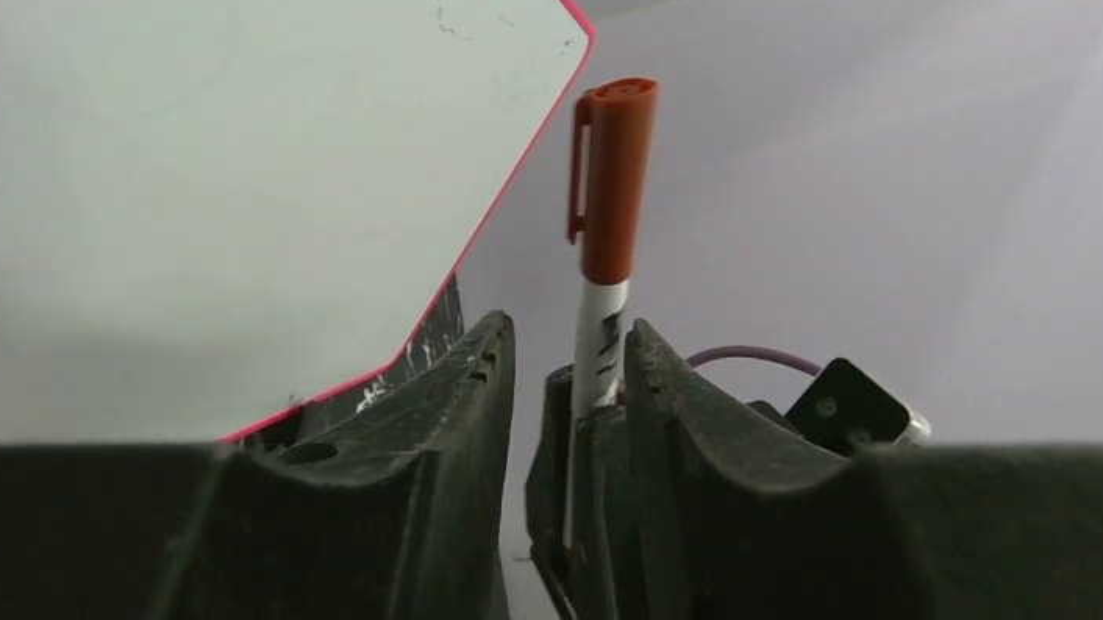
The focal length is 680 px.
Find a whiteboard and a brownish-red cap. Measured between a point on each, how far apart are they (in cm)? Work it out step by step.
Whiteboard: at (255, 57), depth ~ 21.0 cm
Brownish-red cap: at (614, 108), depth ~ 11.9 cm
Gap across the image ~ 11.3 cm
Depth gap = 21.0 - 11.9 = 9.1 cm
Distance = sqrt(gap across the image**2 + depth gap**2) = sqrt(11.3**2 + 9.1**2) = 14.5 cm
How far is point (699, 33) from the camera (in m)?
0.850
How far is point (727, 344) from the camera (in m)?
0.756
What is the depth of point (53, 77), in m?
0.157
